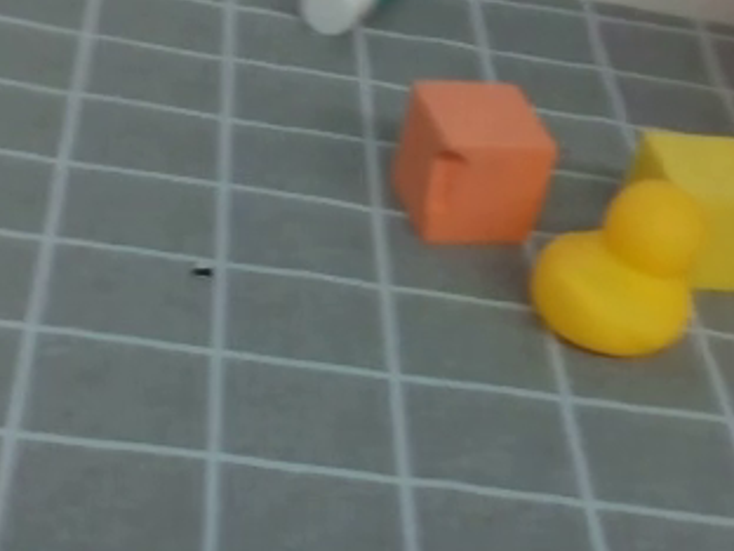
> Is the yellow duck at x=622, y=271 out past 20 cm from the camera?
Yes
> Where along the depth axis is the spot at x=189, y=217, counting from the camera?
44.0 cm
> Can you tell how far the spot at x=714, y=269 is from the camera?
46.3 cm
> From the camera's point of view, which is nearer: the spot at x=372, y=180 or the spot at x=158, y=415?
The spot at x=158, y=415
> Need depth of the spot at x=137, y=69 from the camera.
50.2 cm
